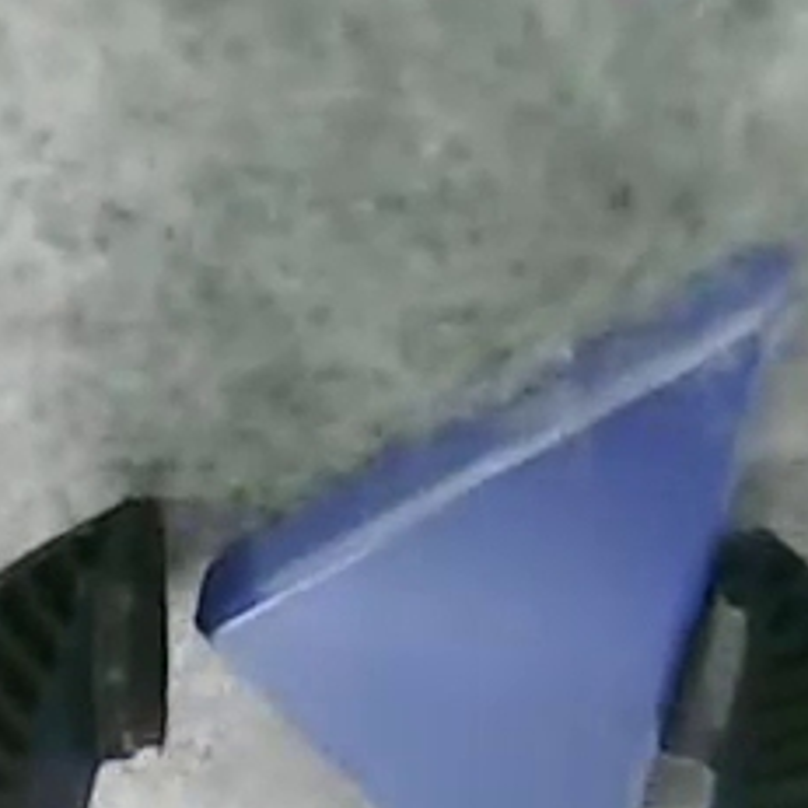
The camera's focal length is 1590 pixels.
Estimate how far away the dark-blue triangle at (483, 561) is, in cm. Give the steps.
Real size ≈ 2.9 cm
Edge pixels: (301, 508), (693, 623)
Size in the image = √((693 - 301)² + (623 - 508)²) = 409 px
Depth = focal length · real size / size in the image = 1590 · 2.9 / 409 = 11.3 cm
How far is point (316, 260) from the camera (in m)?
0.102
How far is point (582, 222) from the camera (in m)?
0.100
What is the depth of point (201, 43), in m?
0.093
